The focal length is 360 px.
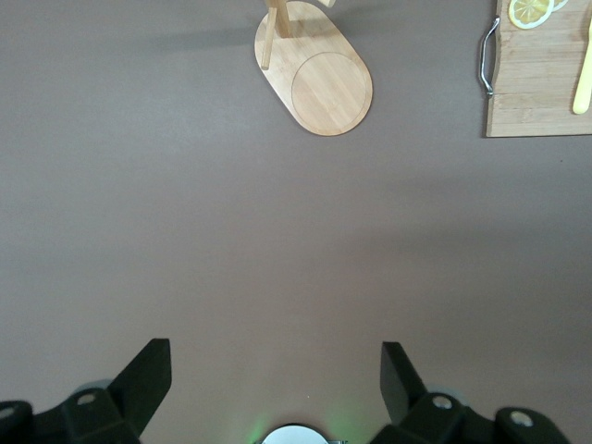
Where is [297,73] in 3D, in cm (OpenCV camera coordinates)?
(-0.2, -24.1, 56.5)

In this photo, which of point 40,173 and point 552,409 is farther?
point 552,409

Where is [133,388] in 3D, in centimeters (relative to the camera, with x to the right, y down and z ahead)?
(-5.5, 5.4, 11.8)

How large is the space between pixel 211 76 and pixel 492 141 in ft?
1.551

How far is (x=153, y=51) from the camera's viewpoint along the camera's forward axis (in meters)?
0.575

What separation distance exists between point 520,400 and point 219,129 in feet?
2.479

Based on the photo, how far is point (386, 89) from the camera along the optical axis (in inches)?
22.63

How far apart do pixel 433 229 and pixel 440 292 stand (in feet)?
0.390

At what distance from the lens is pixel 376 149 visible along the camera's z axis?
1.954 ft

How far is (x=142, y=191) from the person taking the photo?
2.053ft

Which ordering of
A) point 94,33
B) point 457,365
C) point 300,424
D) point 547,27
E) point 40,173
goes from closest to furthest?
point 547,27 → point 94,33 → point 40,173 → point 457,365 → point 300,424

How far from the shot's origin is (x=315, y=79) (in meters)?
0.566

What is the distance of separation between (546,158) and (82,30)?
78.4 cm

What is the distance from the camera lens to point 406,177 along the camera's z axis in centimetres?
60.4

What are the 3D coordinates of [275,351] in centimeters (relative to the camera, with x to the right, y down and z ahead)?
(-4.5, 23.9, 68.4)

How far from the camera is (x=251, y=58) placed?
22.51 inches

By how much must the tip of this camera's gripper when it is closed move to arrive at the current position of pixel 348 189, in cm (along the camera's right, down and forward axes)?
(9.4, -12.5, 44.7)

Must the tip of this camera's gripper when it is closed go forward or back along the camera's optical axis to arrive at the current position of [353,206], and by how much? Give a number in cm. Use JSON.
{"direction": "forward", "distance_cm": 45.4}

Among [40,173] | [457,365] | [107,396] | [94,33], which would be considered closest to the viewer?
[107,396]

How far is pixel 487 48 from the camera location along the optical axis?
1.812 ft

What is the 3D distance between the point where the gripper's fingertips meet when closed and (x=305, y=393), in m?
0.602

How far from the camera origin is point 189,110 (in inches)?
23.35

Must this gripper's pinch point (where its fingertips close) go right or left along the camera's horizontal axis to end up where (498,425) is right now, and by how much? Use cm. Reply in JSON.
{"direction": "right", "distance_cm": 6.5}

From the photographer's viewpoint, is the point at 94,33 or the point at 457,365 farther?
the point at 457,365

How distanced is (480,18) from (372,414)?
2.381ft

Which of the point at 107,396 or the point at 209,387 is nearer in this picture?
the point at 107,396

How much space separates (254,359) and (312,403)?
5.81 inches
